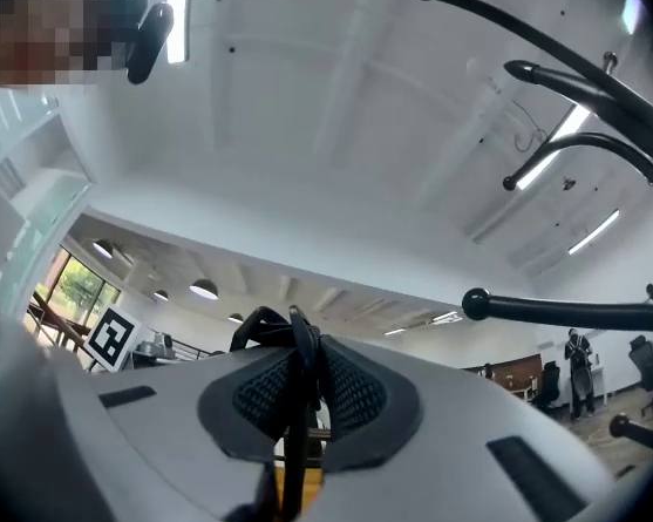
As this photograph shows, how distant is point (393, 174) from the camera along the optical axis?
214.0 centimetres

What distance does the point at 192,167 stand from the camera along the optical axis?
1614 millimetres

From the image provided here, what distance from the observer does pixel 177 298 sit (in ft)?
16.37

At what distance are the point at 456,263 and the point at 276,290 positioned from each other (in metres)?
5.07

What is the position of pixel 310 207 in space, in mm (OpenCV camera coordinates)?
(-170, -566, 1797)

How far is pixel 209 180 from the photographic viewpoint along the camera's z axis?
1594 millimetres

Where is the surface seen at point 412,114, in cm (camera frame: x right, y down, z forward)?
(95.8, -159.0, 149.3)

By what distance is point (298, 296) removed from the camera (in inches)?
225.65

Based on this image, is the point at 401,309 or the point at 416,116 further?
the point at 401,309

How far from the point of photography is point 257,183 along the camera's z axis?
1762 millimetres

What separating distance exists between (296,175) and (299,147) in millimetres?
393

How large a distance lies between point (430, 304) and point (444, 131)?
1.95 metres

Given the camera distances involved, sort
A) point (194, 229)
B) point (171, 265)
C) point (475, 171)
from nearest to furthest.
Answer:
point (194, 229) < point (475, 171) < point (171, 265)

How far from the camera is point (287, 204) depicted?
5.665 ft

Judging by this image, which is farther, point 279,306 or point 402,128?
point 279,306

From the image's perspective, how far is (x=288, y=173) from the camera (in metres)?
1.99

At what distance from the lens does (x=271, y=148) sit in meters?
1.98

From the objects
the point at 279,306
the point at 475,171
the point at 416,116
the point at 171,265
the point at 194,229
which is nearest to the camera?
the point at 194,229

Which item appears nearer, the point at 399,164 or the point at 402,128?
the point at 402,128

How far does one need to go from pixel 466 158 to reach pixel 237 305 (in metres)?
7.11

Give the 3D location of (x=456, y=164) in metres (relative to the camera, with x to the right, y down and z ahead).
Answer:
(1.650, -1.186, 1.780)

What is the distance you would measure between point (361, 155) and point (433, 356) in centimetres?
605.3

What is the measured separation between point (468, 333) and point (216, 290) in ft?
20.39
